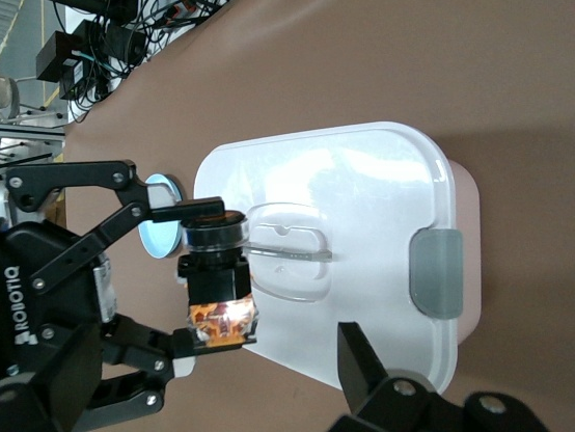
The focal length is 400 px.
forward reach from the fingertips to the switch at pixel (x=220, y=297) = 6.2 cm
